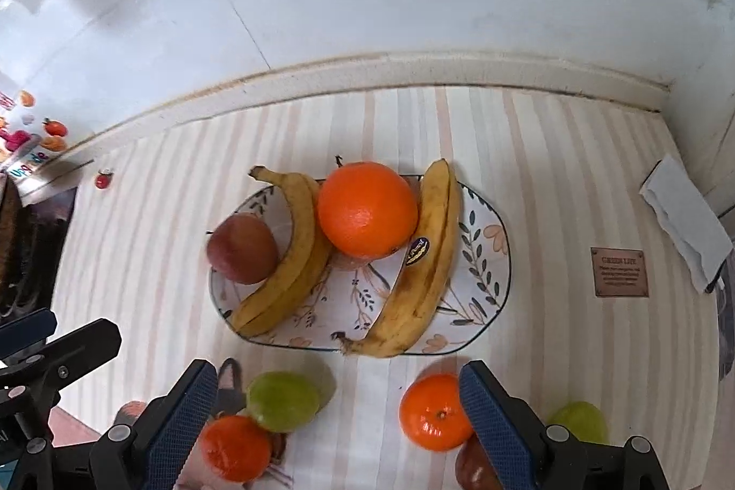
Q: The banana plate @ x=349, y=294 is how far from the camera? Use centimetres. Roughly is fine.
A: 30 centimetres
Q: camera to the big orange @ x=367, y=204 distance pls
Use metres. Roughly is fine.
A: 0.24 metres
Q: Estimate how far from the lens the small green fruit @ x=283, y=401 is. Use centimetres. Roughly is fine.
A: 25 centimetres
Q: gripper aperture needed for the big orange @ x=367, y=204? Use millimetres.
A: 75 millimetres
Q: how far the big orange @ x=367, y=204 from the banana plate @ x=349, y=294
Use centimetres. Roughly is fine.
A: 9 centimetres
